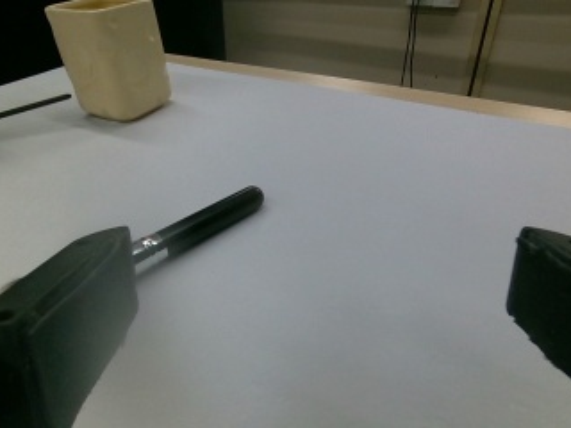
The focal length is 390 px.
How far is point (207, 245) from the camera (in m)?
0.245
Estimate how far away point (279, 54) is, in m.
1.614
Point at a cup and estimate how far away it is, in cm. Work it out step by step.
Position in the image: (107, 36)
Edges: (66, 68), (161, 46)
Span in the image = sqrt((161 - 66)**2 + (68 - 46)**2) = 98 px
Actual span ~ 9.8 cm
Depth = focal length * actual span / span in the image = 390 * 9.8 / 98 = 39.0 cm
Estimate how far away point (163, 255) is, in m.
0.236
